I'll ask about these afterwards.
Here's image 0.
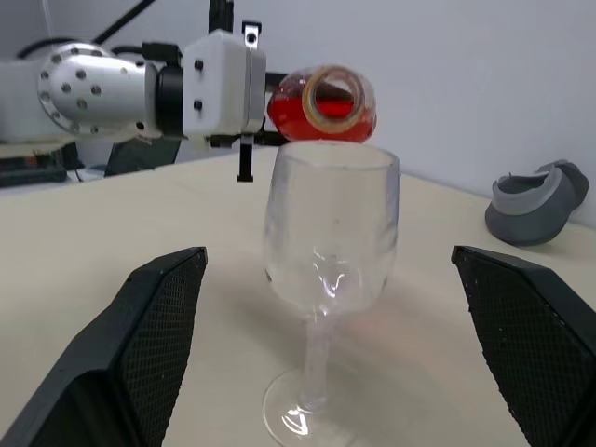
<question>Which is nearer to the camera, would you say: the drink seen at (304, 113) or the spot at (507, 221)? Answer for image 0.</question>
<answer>The drink seen at (304, 113)</answer>
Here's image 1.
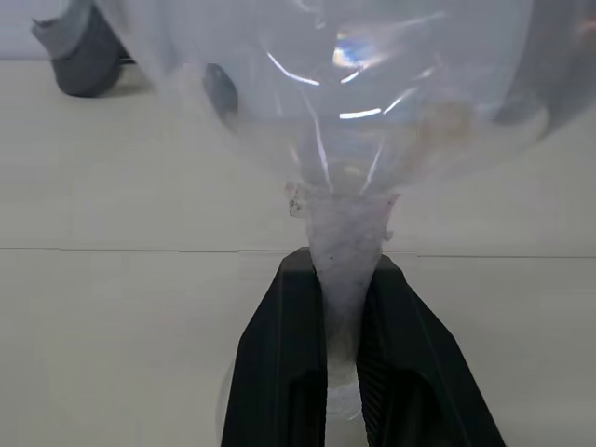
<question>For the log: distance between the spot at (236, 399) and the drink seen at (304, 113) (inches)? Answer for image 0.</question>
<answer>7.8 in</answer>
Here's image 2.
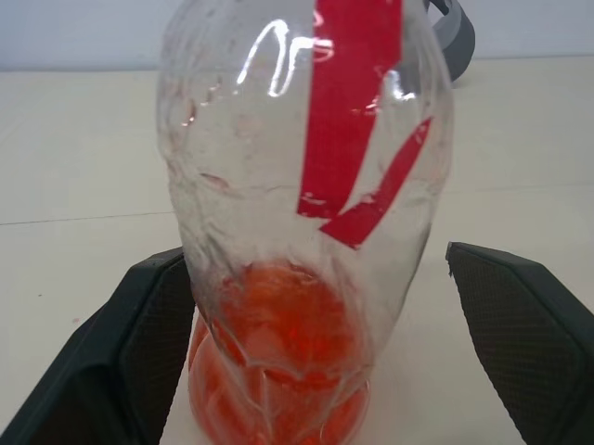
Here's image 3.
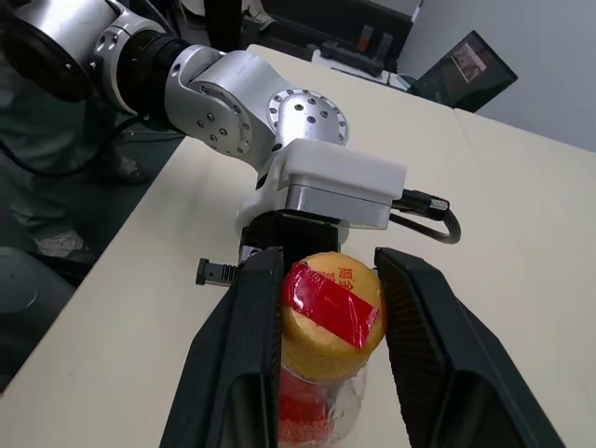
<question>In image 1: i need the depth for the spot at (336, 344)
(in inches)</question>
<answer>3.0 in</answer>
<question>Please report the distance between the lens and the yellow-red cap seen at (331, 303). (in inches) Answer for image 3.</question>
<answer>3.4 in</answer>
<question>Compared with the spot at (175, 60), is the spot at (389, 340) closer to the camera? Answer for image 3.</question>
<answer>Yep</answer>
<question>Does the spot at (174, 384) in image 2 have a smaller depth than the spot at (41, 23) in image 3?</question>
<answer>Yep</answer>
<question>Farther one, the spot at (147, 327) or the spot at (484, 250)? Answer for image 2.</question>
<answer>The spot at (484, 250)</answer>
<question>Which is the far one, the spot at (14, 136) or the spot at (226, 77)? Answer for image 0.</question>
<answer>The spot at (14, 136)</answer>
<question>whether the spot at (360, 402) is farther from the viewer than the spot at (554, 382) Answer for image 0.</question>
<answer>Yep</answer>
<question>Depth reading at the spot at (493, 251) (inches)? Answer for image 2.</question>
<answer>3.4 in</answer>
